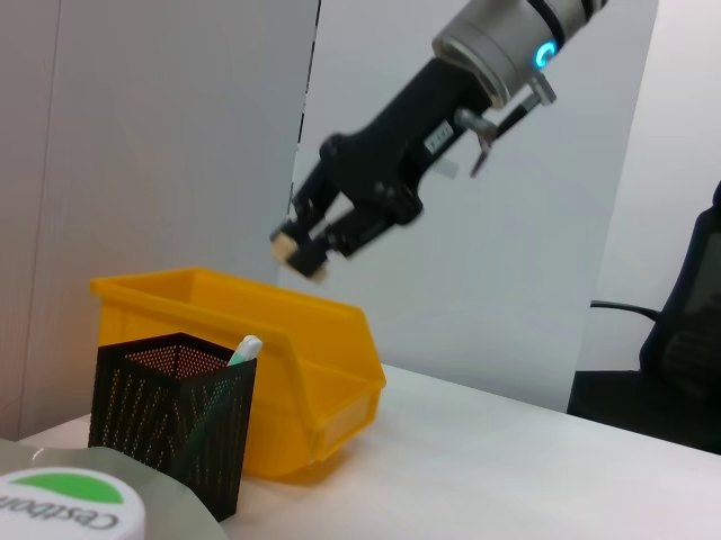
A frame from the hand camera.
Measure the cap at 67,510 to pixel 509,137, straight line. Give it in cm.
Answer:
78.0 centimetres
Measure pixel 53,521 to pixel 332,320, straight line. Give it in cm.
Answer:
49.9 centimetres
Measure pixel 622,252 to pixel 169,230, straight line. Give it in cm.
Answer:
209.9 centimetres
Measure pixel 607,163 to pixel 143,473, straight line. Give it in cm.
Answer:
63.8 centimetres
Which is the more distant of pixel 169,230 and the cap at 67,510?
Answer:
pixel 169,230
